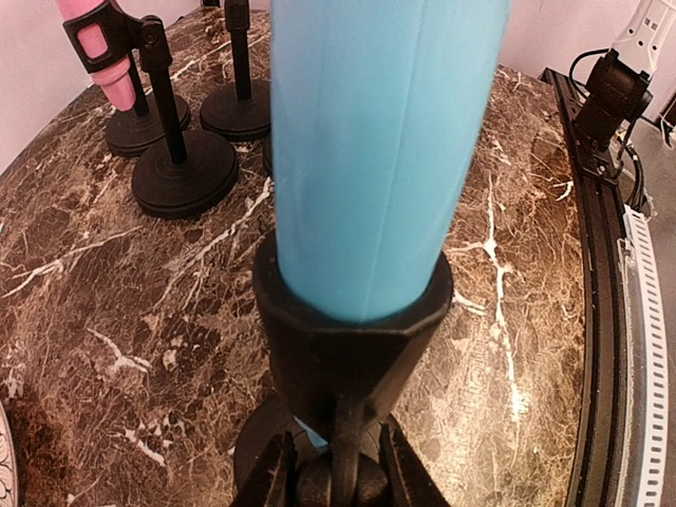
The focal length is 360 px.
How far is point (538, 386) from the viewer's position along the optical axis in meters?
0.25

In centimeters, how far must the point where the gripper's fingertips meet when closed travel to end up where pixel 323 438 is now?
1.4

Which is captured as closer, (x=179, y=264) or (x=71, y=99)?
(x=179, y=264)

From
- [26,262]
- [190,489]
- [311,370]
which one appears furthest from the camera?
[26,262]

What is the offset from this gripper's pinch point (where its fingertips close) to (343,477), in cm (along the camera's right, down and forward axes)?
(0.1, -0.9, -2.9)

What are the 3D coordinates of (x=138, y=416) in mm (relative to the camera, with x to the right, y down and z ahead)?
(-138, 117, 220)

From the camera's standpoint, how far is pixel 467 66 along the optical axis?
3.9cm

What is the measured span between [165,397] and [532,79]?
68.5cm

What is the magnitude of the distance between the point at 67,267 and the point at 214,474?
0.23 metres

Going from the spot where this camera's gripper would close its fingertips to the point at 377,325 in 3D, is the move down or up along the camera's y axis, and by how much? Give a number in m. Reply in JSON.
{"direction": "up", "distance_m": 0.041}

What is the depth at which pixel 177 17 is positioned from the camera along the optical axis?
1.927 ft

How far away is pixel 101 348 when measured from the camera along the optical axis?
24.4 cm

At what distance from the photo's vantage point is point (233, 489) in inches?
7.91

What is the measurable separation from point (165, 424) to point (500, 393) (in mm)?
249

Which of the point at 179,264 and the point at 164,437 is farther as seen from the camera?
the point at 179,264

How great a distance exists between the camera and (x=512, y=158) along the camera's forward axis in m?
0.39

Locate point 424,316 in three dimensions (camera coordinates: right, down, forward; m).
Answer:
(0.018, 0.011, 0.065)

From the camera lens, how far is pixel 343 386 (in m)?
0.07

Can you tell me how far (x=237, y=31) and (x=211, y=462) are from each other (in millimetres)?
369

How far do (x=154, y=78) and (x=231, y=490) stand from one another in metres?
0.30

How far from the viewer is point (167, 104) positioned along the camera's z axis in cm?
26.0

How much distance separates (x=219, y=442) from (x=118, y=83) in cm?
26.7

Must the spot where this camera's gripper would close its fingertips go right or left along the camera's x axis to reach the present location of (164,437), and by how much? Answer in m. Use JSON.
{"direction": "left", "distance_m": 0.118}

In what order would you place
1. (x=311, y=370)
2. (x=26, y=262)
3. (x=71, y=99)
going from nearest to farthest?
(x=311, y=370) → (x=26, y=262) → (x=71, y=99)

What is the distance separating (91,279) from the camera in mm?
274

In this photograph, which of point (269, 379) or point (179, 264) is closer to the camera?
point (269, 379)

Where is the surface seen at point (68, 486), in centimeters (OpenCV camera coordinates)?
(-19.5, 17.3, 18.2)
